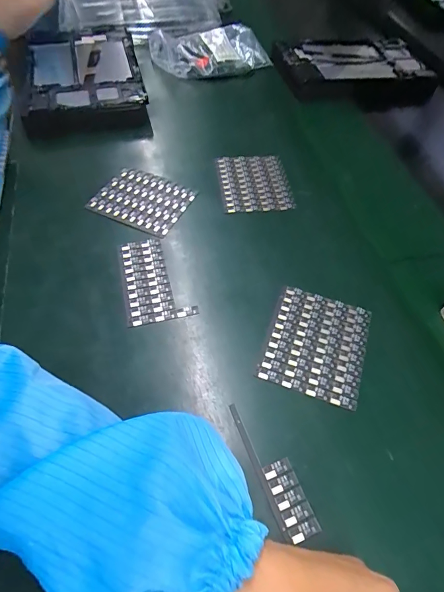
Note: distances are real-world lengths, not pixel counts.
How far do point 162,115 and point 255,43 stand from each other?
0.25 metres

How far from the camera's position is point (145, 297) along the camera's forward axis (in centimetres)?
35.2

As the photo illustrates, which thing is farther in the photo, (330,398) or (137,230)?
(137,230)

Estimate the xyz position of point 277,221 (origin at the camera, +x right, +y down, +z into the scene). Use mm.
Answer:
(62, -83, 425)

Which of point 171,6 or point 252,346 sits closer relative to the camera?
point 252,346

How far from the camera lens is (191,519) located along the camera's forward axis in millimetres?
178

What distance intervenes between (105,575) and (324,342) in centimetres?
23.3

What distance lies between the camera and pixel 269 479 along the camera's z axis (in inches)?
10.53

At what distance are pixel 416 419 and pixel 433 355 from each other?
7.2 centimetres

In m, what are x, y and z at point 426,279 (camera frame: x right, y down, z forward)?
(0.220, -0.018, 0.410)

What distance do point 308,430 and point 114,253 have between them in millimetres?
245

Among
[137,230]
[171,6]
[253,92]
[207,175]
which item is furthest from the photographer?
[171,6]

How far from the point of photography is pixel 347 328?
1.120 ft

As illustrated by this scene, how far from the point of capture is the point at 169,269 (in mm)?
374

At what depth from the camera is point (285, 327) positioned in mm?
339

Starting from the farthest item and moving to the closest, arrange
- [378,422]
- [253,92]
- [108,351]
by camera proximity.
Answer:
[253,92]
[108,351]
[378,422]

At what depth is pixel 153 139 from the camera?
52.7 centimetres

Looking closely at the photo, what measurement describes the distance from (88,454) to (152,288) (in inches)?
7.32

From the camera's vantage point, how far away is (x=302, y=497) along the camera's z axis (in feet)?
0.86

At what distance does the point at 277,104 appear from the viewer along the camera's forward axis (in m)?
0.59

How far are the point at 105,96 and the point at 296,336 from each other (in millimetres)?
437

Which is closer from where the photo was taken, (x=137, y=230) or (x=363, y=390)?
(x=363, y=390)

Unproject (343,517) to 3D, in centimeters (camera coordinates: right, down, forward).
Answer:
(8.1, 14.8, 25.5)
